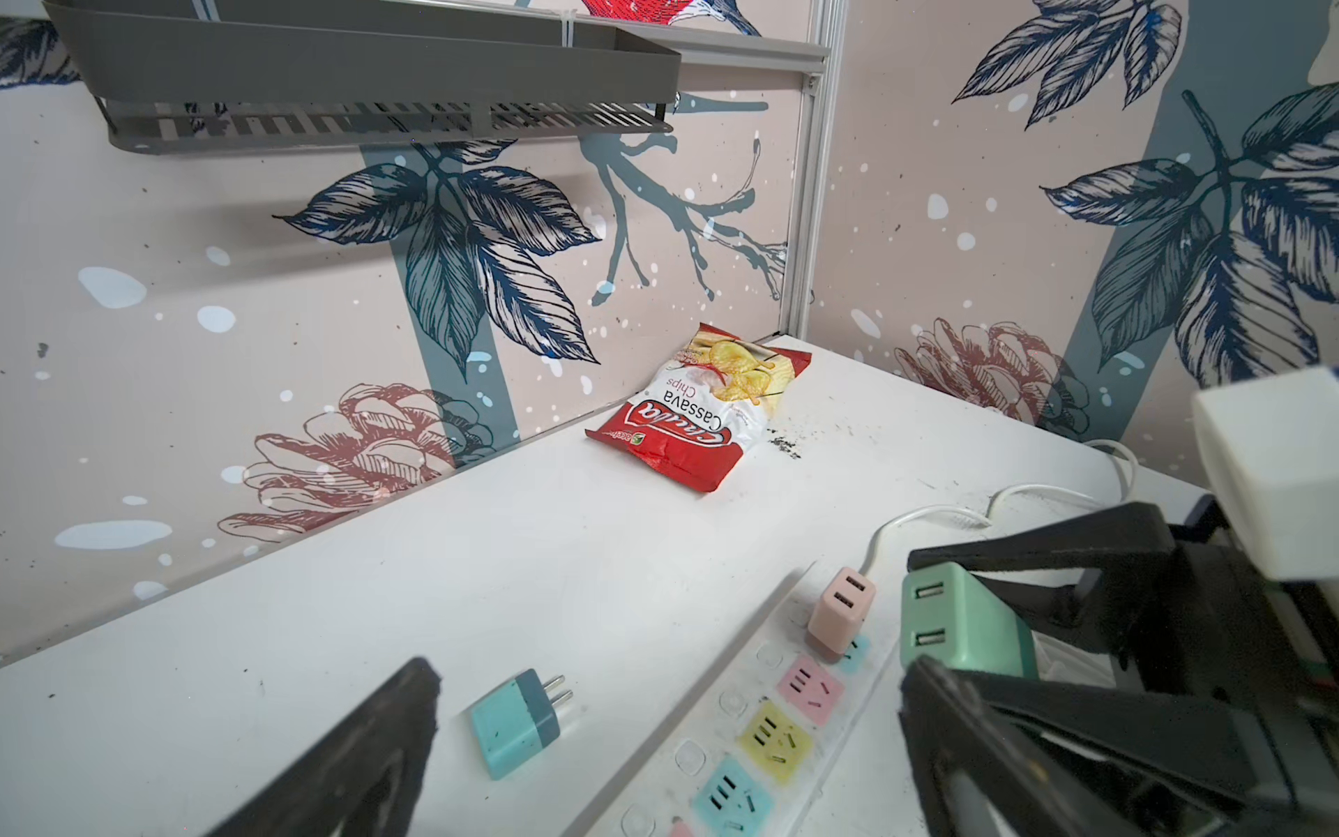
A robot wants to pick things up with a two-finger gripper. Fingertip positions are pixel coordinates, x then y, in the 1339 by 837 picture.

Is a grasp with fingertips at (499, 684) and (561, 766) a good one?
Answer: Yes

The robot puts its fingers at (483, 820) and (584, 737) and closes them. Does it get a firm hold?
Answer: No

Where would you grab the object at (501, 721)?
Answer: [[467, 767], [563, 698]]

